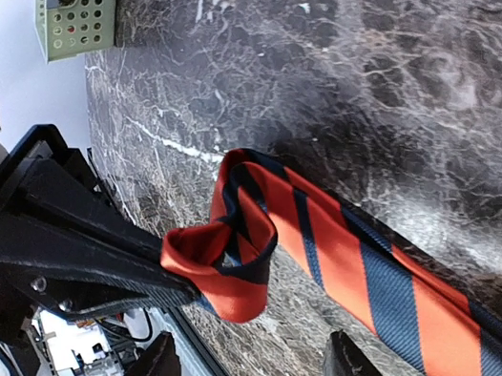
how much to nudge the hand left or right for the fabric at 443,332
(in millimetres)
67 mm to the right
